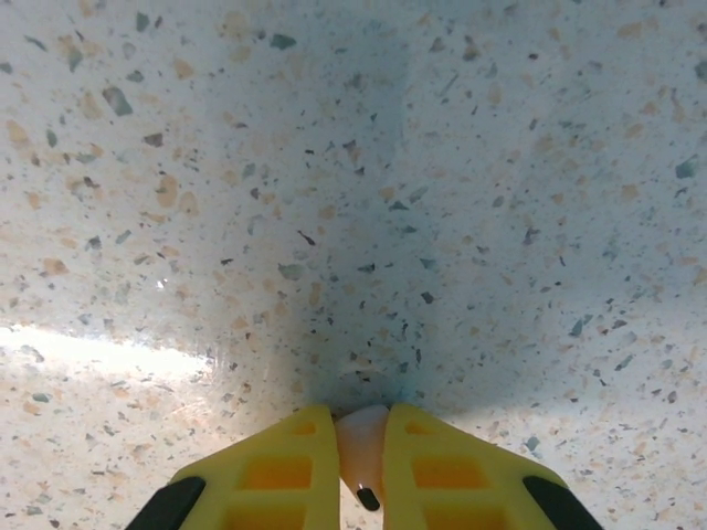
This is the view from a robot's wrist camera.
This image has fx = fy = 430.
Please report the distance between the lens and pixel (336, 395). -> Close to 0.093 m.
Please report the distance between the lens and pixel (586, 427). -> Close to 0.103 m.
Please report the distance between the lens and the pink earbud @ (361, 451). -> Close to 0.089 m.
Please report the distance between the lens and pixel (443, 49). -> Close to 0.071 m.
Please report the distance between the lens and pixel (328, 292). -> Close to 0.084 m.
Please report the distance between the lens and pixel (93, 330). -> Close to 0.083 m.
